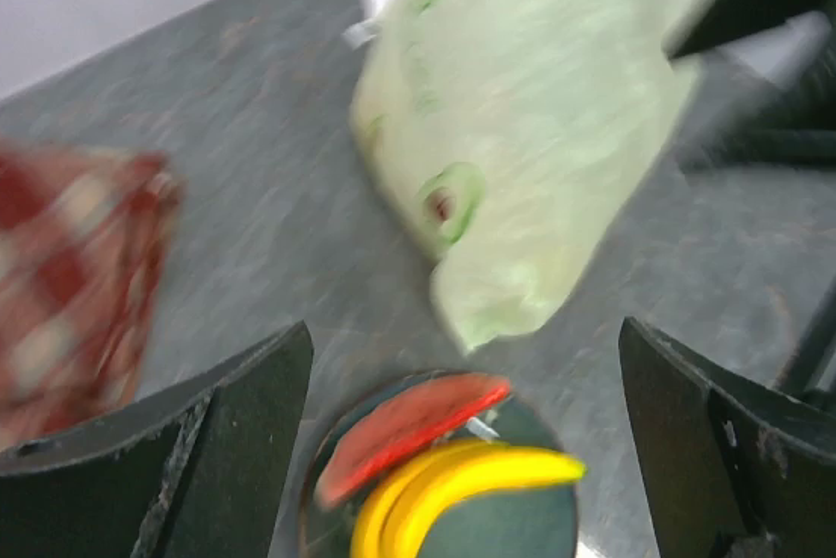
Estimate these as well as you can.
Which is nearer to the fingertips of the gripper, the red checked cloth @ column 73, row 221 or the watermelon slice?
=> watermelon slice
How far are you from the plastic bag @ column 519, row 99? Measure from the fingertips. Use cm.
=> 22.9
